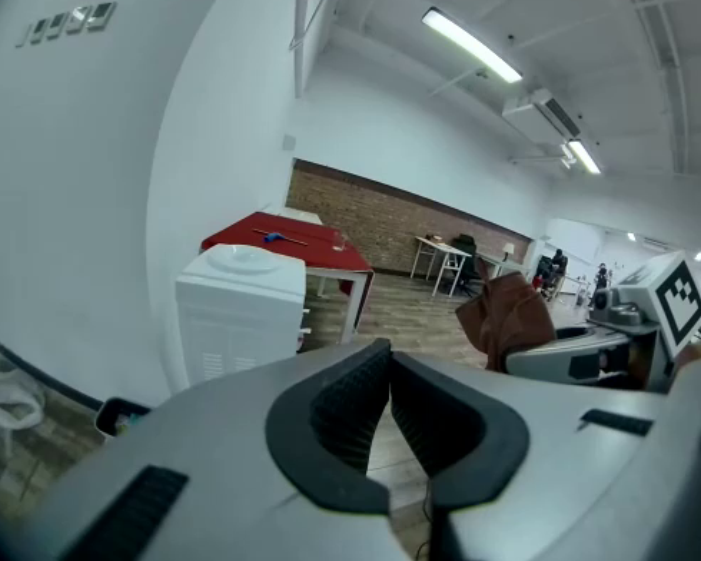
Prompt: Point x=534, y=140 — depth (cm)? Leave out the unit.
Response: 200.2

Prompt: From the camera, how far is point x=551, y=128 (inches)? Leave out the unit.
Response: 60.6

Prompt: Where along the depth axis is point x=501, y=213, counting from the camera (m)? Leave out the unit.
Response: 3.288

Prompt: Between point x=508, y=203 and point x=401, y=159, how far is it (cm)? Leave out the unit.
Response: 238.0

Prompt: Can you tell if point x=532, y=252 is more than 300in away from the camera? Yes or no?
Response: No.

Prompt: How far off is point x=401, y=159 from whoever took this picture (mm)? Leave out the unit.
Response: 2666

